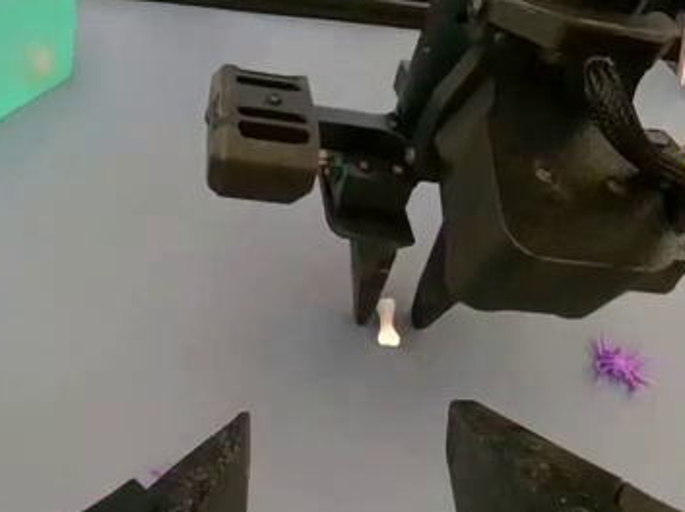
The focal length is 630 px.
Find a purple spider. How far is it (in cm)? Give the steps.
Pixel: (618, 365)
Opposite edges: (595, 355), (643, 377)
Span in pixels = √((643 − 595)² + (377 − 355)²) = 53 px
True span ≈ 2.4 cm
Distance from the camera = focal length × true span ÷ span in pixels = 630 × 2.4 ÷ 53 = 28.5 cm
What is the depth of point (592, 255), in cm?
14.7
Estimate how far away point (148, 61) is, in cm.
38.9
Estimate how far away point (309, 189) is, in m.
0.194
